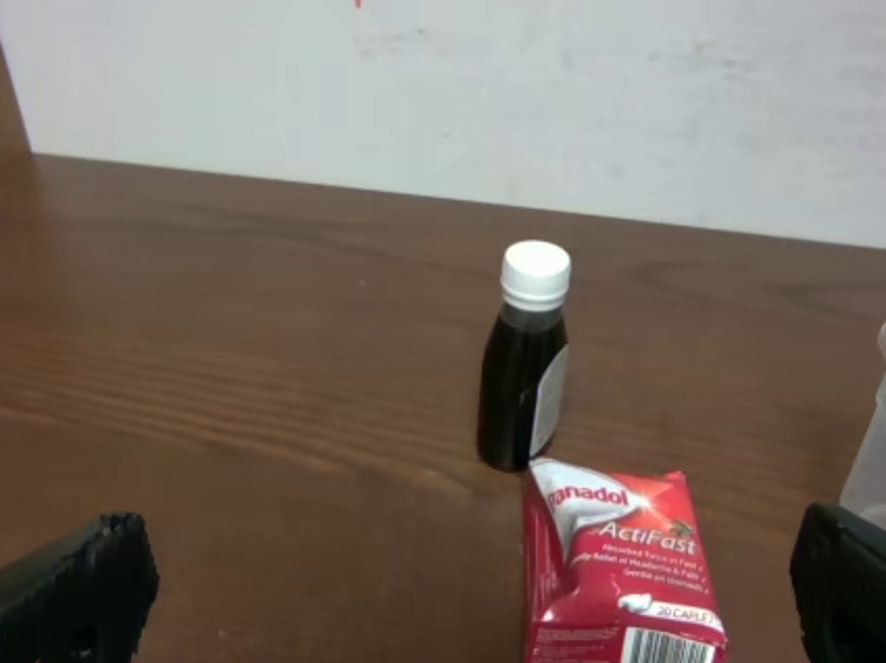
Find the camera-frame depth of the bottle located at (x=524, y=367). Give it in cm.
31.1 cm

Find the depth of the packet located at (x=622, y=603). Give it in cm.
23.7 cm

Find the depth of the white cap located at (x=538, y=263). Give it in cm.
29.4 cm

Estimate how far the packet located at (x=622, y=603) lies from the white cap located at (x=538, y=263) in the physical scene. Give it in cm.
13.7 cm

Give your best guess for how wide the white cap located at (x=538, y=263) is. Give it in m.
0.028 m

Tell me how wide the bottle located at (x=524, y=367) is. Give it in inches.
1.4 in

